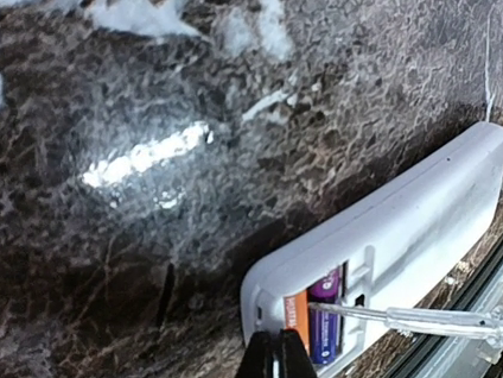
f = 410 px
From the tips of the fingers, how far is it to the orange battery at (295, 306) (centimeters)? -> 1.3 centimetres
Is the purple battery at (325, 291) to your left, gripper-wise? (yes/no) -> No
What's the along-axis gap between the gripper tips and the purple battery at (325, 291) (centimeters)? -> 0.9 centimetres
